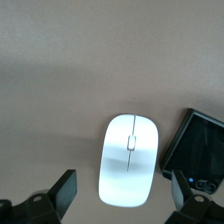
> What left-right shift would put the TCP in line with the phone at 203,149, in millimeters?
right by 83 millimeters
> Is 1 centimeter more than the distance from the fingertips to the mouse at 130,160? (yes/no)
no
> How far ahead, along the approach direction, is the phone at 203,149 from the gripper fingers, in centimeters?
2.9 centimeters
